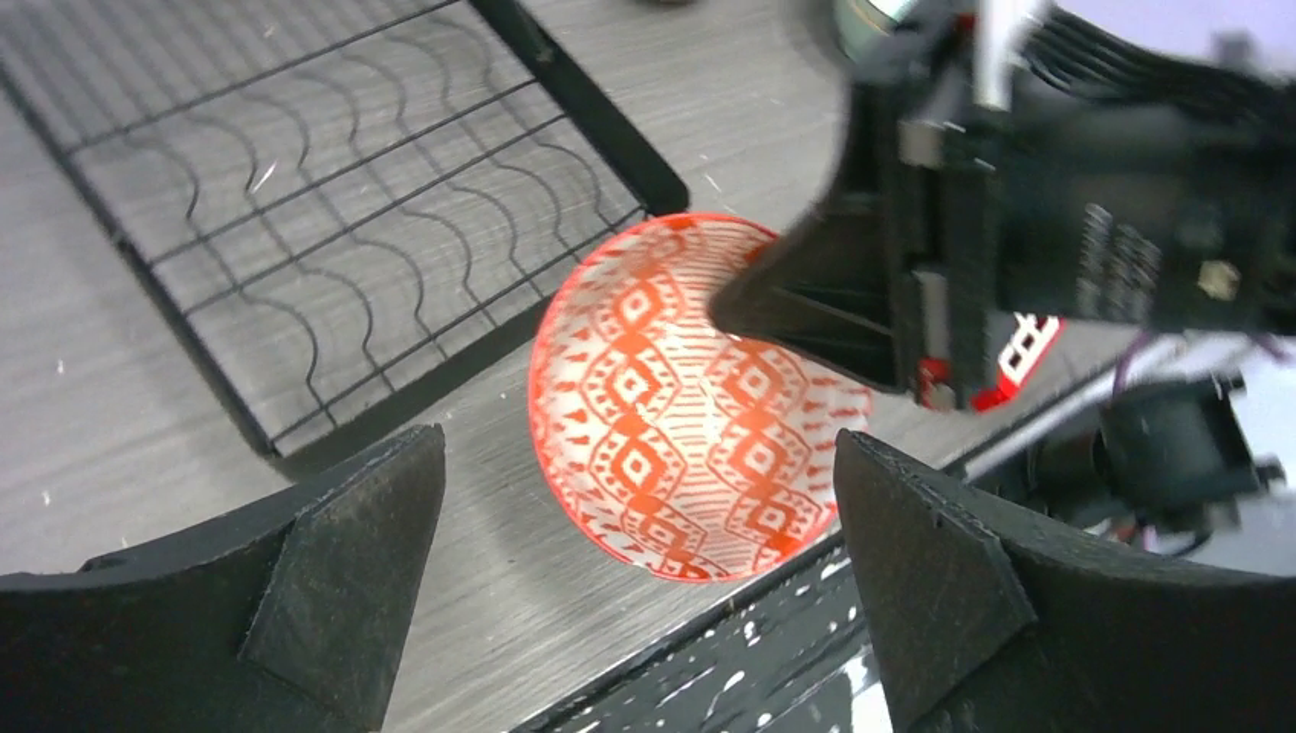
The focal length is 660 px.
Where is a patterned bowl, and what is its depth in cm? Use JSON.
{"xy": [690, 419], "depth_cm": 25.5}
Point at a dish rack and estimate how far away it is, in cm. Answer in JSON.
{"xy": [353, 167], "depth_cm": 43.6}
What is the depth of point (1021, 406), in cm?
50.4
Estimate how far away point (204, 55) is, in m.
0.443
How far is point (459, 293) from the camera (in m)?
0.429
